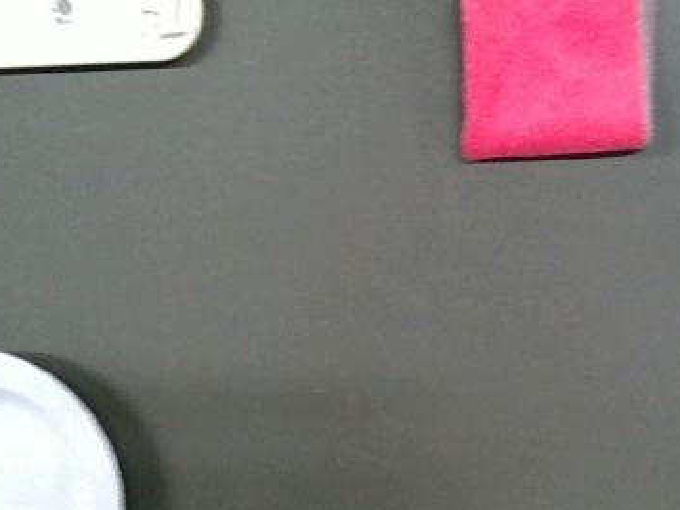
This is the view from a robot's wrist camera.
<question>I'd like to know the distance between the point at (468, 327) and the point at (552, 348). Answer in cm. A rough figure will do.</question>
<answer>6 cm.</answer>
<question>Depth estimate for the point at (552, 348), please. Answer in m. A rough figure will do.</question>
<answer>0.51 m.</answer>
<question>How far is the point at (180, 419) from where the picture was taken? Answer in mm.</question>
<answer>590 mm.</answer>
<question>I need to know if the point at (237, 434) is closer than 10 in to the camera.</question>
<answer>No.</answer>
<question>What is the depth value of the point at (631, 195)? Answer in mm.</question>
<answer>487 mm.</answer>
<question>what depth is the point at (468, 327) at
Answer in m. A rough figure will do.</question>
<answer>0.52 m.</answer>
